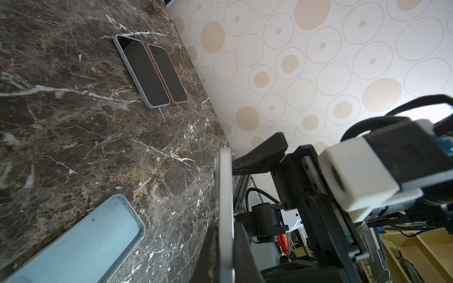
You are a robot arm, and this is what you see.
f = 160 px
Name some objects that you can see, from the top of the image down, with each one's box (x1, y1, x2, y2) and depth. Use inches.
1. black smartphone: [146, 44, 188, 104], 17.0 in
2. light blue phone case: [2, 194, 145, 283], 7.5 in

